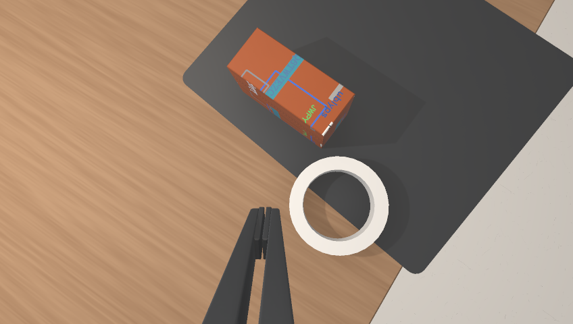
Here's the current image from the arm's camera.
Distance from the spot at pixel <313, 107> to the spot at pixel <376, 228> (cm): 14.2
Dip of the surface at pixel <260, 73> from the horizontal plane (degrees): 0
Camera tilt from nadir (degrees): 8
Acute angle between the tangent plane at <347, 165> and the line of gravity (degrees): 90
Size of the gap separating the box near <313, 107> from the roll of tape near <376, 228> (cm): 1.5
